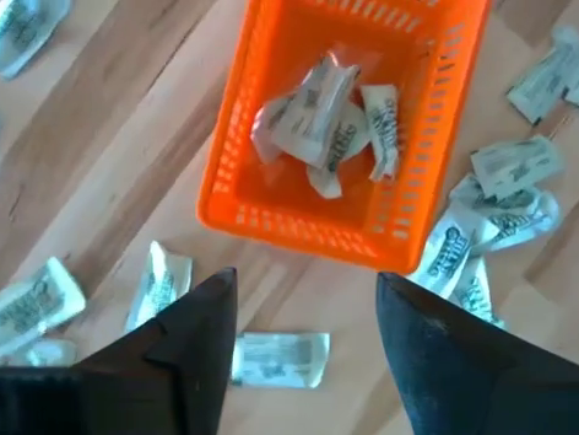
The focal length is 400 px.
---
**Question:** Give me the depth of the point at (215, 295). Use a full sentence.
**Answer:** The distance from the camera to the point at (215, 295) is 3.4 inches.

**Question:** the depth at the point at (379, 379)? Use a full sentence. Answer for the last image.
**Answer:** The distance from the camera to the point at (379, 379) is 10.4 inches.

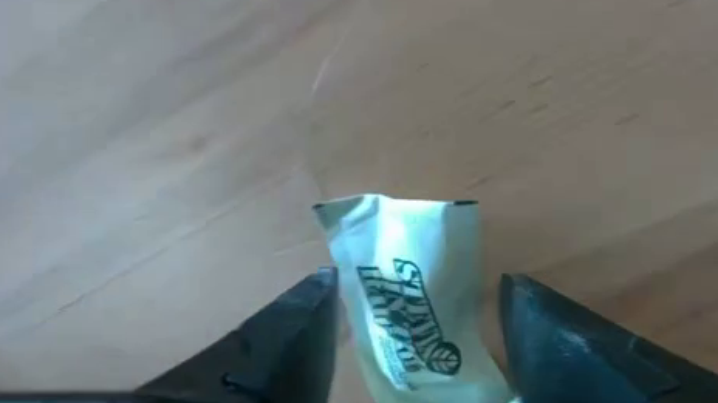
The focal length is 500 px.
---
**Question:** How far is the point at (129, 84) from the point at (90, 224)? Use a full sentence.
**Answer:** distance from the point at (129, 84) to the point at (90, 224) is roughly 1.4 inches

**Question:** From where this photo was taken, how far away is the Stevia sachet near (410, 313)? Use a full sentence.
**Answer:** The range from the camera to the Stevia sachet near (410, 313) is 3.9 inches.

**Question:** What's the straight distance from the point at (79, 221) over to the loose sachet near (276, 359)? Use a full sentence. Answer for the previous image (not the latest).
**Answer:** Measured point to point, the point at (79, 221) and the loose sachet near (276, 359) are 5.8 inches apart.

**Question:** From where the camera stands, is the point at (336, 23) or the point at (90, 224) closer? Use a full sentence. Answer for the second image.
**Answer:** Out of the point at (336, 23) and the point at (90, 224), closest to the camera is the point at (336, 23).

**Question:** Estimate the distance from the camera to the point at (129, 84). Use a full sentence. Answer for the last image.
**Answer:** The point at (129, 84) is at a depth of 3.8 inches.

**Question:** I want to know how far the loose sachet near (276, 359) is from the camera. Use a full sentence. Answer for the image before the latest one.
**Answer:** The loose sachet near (276, 359) sits 9.8 inches from the camera.

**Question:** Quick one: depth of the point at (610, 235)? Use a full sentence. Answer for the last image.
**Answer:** Looking through the camera, the point at (610, 235) is about 3.5 inches away.

